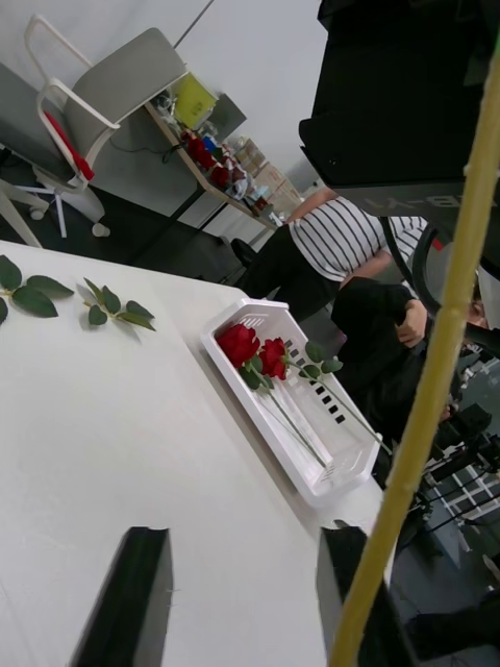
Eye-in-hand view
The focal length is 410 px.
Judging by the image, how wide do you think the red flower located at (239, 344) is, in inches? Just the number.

2.6

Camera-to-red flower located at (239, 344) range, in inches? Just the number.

28.4

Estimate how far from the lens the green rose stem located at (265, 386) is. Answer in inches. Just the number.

30.2

